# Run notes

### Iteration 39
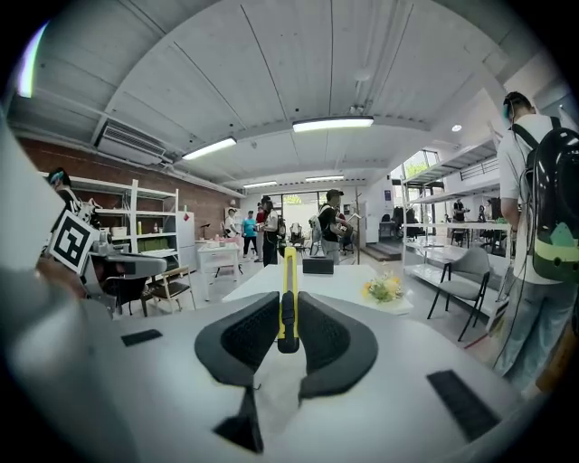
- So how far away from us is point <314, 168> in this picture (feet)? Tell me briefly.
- Around 12.1 ft.
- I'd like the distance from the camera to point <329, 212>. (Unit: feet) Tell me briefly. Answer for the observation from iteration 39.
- Depth: 6.0 ft.

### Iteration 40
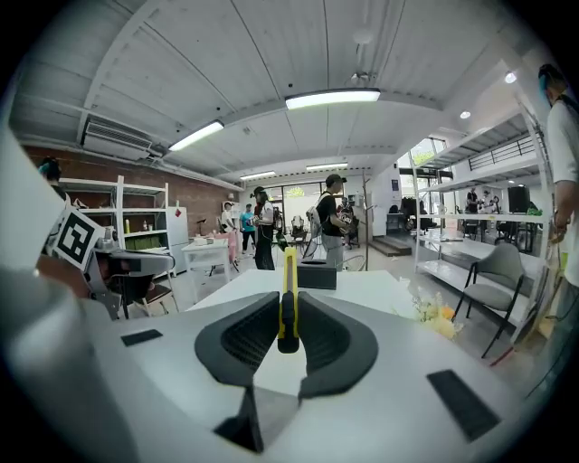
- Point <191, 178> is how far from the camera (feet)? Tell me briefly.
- That's 11.1 ft.
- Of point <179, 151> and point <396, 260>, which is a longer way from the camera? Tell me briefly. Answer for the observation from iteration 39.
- Point <396, 260> sits farther back.
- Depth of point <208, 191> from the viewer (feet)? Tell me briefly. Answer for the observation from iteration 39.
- I'd estimate 13.5 ft.

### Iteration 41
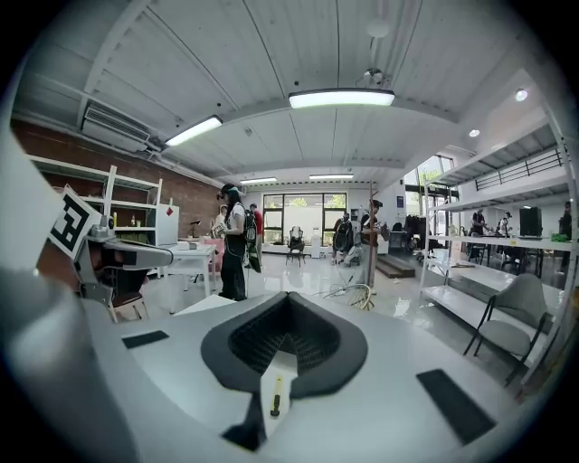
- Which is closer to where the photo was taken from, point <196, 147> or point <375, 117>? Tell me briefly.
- Point <375, 117>, I think.
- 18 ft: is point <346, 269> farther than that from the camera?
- No
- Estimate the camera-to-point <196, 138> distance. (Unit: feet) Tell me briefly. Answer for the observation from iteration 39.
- 6.7 ft.
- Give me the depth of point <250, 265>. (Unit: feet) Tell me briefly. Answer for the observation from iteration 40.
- Depth: 10.1 ft.
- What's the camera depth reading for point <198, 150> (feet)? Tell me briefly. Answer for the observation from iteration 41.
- About 8.3 ft from the camera.
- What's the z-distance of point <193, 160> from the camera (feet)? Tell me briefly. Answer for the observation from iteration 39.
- Maybe 9.2 ft.
